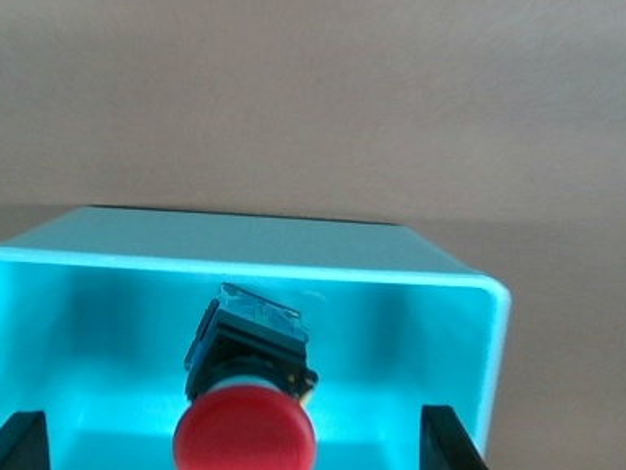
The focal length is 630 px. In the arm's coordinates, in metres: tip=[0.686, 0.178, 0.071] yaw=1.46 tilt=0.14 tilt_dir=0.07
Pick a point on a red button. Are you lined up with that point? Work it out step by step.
Red button: at (246, 443)
Going straight down, the gripper lands at: (238, 424)
Error right in the image ≈ 0.003 m
Error up in the image ≈ 0.010 m, after correcting for the viewing angle (in raw pixels, the point is below the landing spot)
Image right, in the arm's axes = (cos(yaw), sin(yaw)) = (cos(1.46), sin(1.46)) = (0.111, 0.994)
Image up, in the arm's axes = (-sin(yaw), cos(yaw)) = (-0.994, 0.111)
Move = error right × image right + error up × image up = 0.003 × (0.111, 0.994) + 0.010 × (-0.994, 0.111) = (-0.010, 0.004) m
Goal = tip + move = (0.686, 0.178) + (-0.010, 0.004) = (0.676, 0.182) m
Distance to move = √((-0.010)² + 0.004²) = 0.011 m
Lined up (within 0.02 m)? 0.011 < 0.02, so yes
